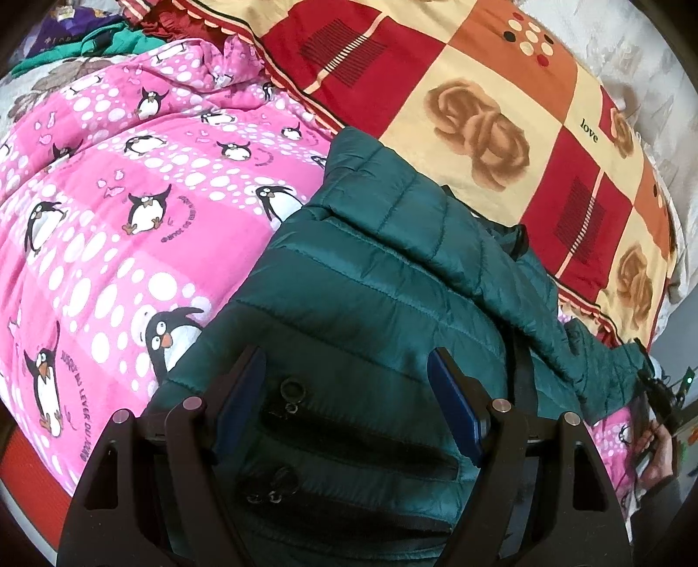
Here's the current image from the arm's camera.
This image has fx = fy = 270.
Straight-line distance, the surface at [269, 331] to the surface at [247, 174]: 17.5 centimetres.
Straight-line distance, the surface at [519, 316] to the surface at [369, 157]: 21.1 centimetres.
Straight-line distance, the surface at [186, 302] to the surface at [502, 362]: 22.7 centimetres.
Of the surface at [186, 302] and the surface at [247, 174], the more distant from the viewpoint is the surface at [247, 174].
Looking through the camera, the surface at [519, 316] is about 20.7 centimetres away.
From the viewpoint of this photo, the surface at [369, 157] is 25.0 centimetres away.
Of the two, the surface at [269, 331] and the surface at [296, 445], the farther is the surface at [269, 331].
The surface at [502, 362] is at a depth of 18.5 centimetres.
